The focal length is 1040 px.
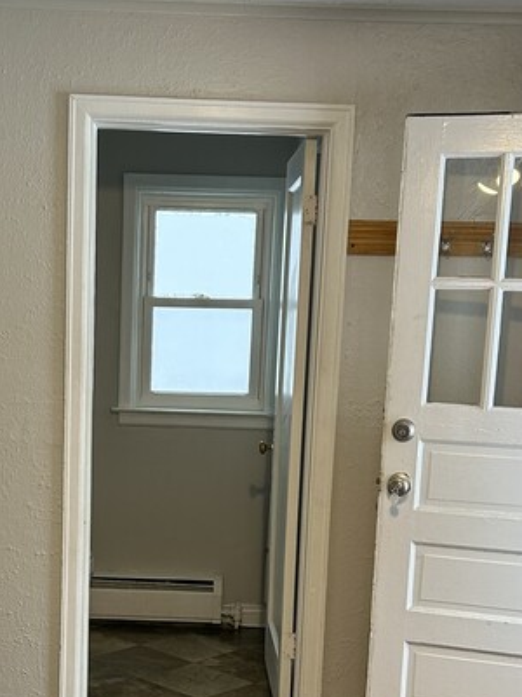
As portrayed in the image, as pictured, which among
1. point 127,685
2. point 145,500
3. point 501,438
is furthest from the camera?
point 145,500

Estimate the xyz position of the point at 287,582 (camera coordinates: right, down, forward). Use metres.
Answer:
(0.10, 0.81, 3.55)

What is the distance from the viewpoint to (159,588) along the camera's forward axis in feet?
15.6

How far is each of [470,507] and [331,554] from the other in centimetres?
50

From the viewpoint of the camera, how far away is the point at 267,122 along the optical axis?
11.0 ft

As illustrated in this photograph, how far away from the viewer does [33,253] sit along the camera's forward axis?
10.6ft

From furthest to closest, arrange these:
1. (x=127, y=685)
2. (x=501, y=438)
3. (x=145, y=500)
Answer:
1. (x=145, y=500)
2. (x=127, y=685)
3. (x=501, y=438)

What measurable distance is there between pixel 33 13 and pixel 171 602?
105 inches

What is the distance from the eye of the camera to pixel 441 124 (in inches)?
124

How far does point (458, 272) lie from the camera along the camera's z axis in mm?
3191

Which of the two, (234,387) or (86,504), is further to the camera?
(234,387)

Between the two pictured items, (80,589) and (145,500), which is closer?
(80,589)

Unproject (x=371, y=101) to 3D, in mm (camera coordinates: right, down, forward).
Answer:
(328, -740, 3388)

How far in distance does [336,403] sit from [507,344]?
1.79 ft

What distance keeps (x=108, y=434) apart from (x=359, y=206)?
1.96 m

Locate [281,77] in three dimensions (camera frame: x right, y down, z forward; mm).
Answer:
(51, -812, 3354)

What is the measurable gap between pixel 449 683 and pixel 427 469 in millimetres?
657

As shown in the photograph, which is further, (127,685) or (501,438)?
(127,685)

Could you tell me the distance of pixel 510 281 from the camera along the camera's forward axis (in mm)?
3132

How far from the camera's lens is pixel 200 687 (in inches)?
156

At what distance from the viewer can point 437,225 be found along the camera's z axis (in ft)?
10.4

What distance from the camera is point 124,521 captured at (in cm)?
483

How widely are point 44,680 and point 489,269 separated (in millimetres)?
1884
